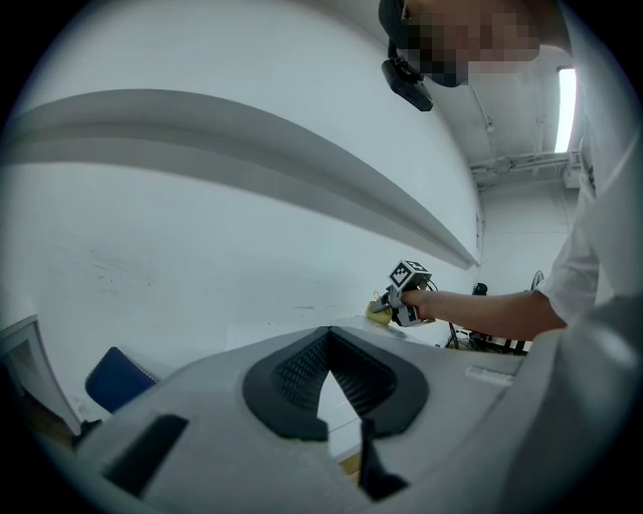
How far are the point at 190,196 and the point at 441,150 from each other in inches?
59.16

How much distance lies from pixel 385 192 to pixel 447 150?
108.4cm

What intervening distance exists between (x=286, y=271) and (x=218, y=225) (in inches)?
10.01

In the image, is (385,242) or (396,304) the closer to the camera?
(396,304)

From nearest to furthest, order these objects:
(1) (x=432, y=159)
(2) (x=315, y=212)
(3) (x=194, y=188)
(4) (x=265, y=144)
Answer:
1. (3) (x=194, y=188)
2. (4) (x=265, y=144)
3. (2) (x=315, y=212)
4. (1) (x=432, y=159)

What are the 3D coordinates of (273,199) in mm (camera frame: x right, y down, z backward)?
(-161, -185, -462)

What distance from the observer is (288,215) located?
0.489 m

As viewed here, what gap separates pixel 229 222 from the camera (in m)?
0.399

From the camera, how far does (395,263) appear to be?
789 millimetres

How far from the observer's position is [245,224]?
16.62 inches

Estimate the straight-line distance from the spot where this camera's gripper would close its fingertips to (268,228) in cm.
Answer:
41.7

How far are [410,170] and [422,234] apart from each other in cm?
54.7

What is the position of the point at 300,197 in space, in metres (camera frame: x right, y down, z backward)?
(-0.079, -0.207, -0.508)

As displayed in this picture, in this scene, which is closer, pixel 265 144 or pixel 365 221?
pixel 265 144

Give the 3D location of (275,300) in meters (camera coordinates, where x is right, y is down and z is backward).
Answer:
(-0.156, 0.146, -0.473)

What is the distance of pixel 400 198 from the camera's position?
2.034ft

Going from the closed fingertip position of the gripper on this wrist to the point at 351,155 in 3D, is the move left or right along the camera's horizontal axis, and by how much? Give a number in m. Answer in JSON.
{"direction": "right", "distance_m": 0.077}

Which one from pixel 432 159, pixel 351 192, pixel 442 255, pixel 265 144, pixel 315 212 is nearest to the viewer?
pixel 265 144

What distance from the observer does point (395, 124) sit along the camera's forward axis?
52.0 cm

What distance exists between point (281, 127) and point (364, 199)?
1.483 feet

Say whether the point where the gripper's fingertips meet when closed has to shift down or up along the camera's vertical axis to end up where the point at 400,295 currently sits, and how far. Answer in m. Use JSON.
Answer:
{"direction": "down", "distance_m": 0.044}

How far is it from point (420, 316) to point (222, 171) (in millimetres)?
675

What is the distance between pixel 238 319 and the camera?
16.24 inches

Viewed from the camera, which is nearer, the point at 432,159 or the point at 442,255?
the point at 432,159

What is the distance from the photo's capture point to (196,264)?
354 millimetres

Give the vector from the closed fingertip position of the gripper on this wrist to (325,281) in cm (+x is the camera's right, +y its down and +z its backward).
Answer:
(-0.2, 4.3, -45.6)

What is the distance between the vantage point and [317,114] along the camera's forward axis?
0.337 meters
